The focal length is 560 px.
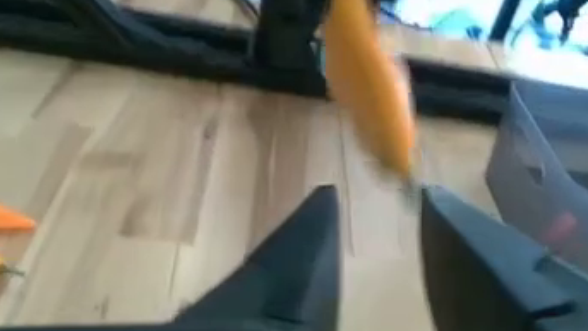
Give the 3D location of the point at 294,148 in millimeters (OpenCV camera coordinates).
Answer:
(1, -14, 431)

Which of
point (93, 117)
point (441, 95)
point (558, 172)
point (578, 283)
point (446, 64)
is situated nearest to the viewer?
point (578, 283)

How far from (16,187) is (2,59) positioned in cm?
15.4

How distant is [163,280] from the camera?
0.321 meters

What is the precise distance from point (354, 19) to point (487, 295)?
45mm

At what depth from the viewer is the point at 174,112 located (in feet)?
1.441

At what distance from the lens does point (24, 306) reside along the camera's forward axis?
0.296 m

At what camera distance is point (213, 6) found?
587mm

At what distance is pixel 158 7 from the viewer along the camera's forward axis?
562mm

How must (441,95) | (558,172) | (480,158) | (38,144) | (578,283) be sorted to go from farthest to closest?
(441,95) → (480,158) → (38,144) → (558,172) → (578,283)

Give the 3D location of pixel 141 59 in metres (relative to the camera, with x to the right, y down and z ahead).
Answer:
(-0.127, -0.090, 0.472)

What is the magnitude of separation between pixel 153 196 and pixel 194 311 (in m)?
0.315

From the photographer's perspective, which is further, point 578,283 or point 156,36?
point 156,36

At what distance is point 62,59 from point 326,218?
438 millimetres

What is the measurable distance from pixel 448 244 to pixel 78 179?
0.327m

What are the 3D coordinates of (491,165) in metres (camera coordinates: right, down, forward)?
(0.157, 0.000, 0.434)

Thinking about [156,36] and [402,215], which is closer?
[402,215]

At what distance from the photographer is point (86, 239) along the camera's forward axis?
33.4cm

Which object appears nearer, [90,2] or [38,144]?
[38,144]

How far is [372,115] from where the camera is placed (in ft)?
0.303

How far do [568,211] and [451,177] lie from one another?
11.4 centimetres

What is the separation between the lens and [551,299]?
0.063m

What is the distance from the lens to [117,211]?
35.3 centimetres
